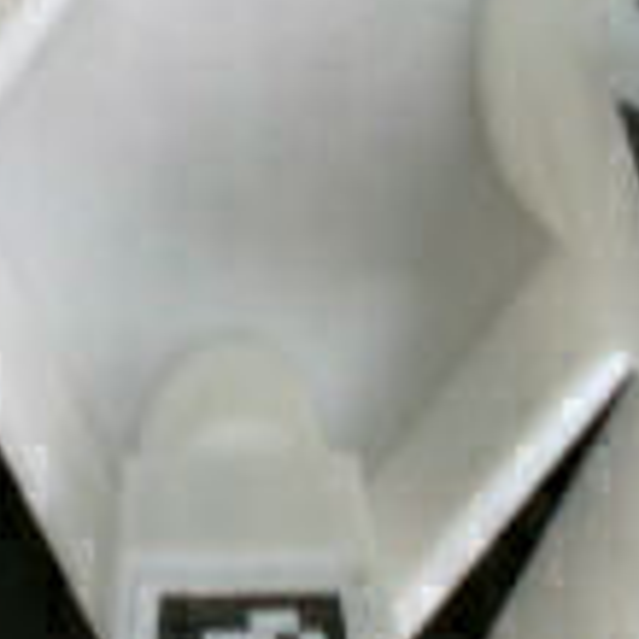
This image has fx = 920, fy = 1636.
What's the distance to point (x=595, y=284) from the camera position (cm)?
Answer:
The z-distance from the camera to point (x=595, y=284) is 14.0 centimeters.
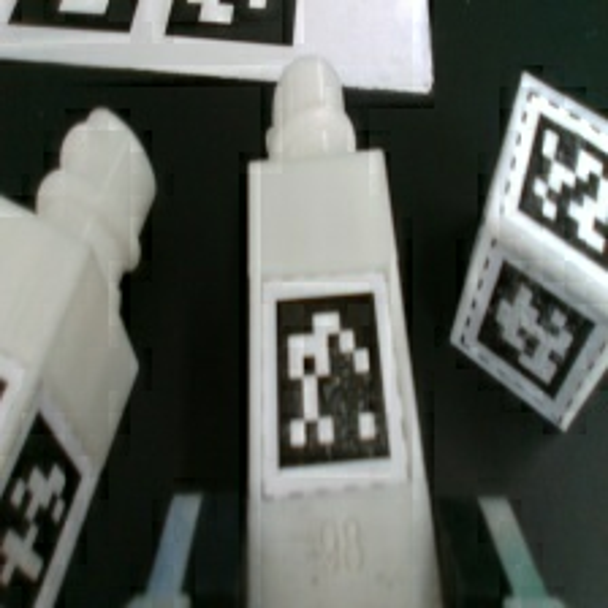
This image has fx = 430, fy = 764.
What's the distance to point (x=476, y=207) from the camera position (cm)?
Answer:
The z-distance from the camera to point (x=476, y=207) is 13.2 centimeters.
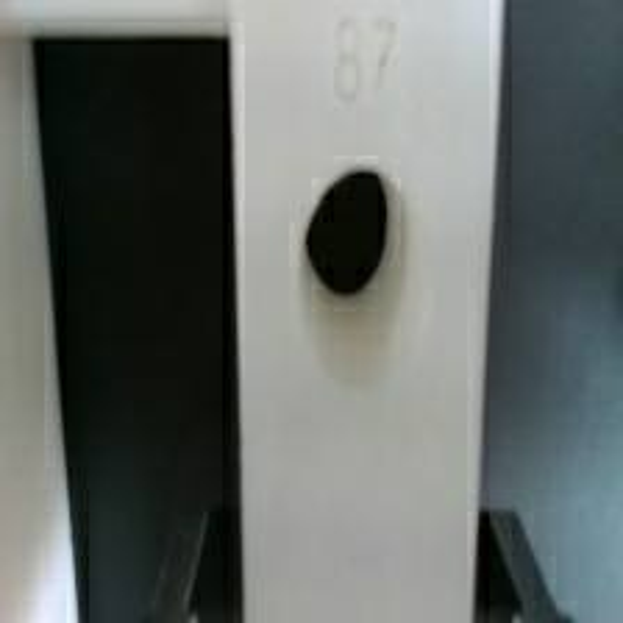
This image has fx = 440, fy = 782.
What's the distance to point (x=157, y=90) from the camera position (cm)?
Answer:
The z-distance from the camera to point (x=157, y=90) is 8.1 centimeters.
